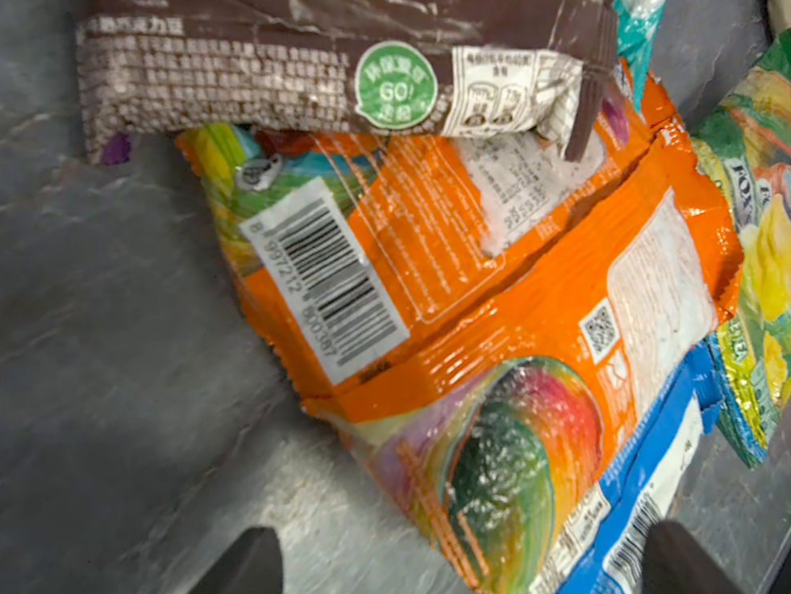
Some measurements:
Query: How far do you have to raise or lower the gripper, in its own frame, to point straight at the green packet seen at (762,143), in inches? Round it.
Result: It's 1 in up.
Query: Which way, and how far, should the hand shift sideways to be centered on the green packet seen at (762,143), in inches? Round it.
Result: Maybe 5 in to the right.
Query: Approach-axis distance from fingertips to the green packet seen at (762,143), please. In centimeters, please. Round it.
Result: 16 cm forward.
